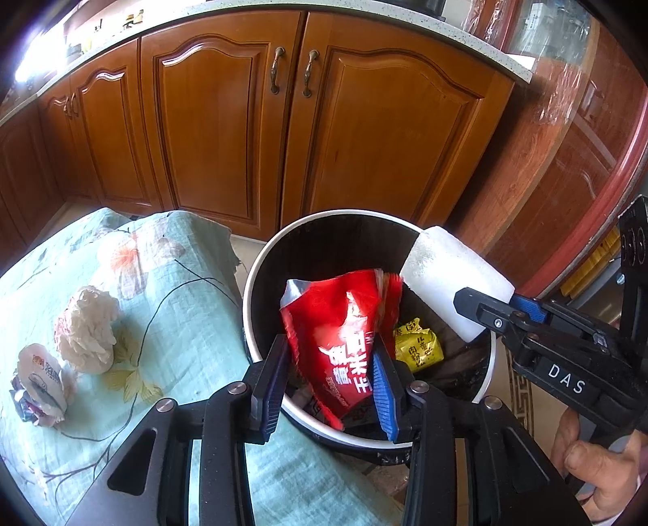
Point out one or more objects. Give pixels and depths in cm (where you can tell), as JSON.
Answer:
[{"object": "red snack bag", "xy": [344, 323], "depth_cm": 10.8}, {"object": "bin", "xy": [259, 259]}, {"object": "printed wrapper ball", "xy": [39, 382]}, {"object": "crumpled tissue", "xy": [89, 327]}, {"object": "yellow packet", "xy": [417, 344], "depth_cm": 24.1}]

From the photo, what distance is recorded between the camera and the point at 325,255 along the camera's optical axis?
0.262 meters

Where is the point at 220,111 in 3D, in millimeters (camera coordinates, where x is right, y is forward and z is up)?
(-256, 476, 377)

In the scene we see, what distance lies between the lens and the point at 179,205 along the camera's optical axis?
28.79 inches

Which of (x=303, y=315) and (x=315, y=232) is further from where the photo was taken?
(x=315, y=232)

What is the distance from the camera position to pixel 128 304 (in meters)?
0.166

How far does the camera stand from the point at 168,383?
0.459 feet

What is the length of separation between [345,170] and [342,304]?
0.526 metres

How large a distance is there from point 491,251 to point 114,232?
2.132 ft

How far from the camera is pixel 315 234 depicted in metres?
0.243

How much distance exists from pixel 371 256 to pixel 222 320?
164mm

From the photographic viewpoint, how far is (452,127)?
1.428 ft

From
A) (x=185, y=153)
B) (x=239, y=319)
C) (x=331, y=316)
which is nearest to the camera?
(x=331, y=316)

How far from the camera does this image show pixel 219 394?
6.9cm

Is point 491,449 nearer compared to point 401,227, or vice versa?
point 491,449

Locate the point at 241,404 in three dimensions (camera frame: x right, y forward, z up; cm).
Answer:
(-2.7, 6.8, -4.1)

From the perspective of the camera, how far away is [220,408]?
0.062 meters

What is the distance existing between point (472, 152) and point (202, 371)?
0.620 meters
